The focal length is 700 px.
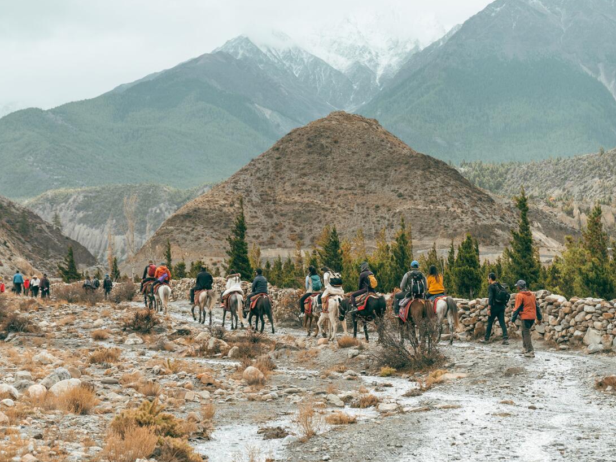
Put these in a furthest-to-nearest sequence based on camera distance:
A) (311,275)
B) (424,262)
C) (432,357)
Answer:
(424,262) > (311,275) > (432,357)

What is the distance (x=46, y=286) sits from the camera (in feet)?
140

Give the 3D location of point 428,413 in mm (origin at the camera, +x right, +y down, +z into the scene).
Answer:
(1963, 2982, 11381)

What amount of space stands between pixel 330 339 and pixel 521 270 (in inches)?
668

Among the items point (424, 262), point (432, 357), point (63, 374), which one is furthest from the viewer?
point (424, 262)

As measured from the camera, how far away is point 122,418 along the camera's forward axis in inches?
389

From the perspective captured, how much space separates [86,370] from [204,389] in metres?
3.07

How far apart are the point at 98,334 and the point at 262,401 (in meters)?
10.6

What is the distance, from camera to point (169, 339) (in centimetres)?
2281

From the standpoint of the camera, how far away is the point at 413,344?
1645 cm

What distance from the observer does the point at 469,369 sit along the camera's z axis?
15.6 m

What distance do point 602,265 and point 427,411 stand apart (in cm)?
1925

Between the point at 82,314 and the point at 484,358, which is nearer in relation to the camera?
the point at 484,358

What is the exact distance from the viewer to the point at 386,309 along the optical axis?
23030 millimetres

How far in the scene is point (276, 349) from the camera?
2059 cm

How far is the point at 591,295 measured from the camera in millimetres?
25429

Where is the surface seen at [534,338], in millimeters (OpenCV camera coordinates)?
(6640, 3140, 20356)

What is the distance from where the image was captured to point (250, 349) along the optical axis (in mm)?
19122

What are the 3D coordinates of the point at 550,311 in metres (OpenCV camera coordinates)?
(6.93, 2.30, 19.84)

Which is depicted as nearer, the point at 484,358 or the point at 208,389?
the point at 208,389

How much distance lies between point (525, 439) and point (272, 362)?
947cm

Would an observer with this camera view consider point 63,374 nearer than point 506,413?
No

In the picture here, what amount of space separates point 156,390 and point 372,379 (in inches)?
190
